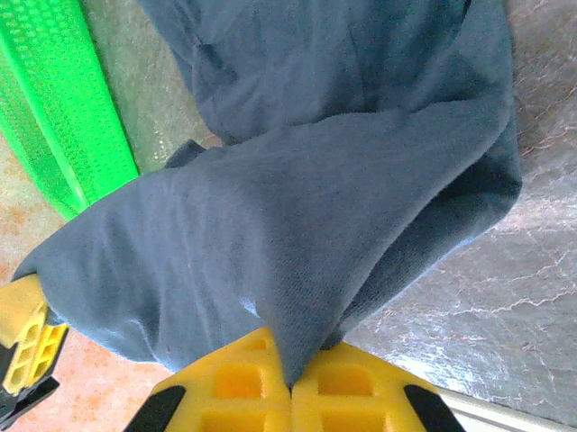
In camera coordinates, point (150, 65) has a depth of 0.37 metres.
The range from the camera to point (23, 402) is 0.22 metres.
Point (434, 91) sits 0.18 metres from the camera.
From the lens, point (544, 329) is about 0.22 metres away.
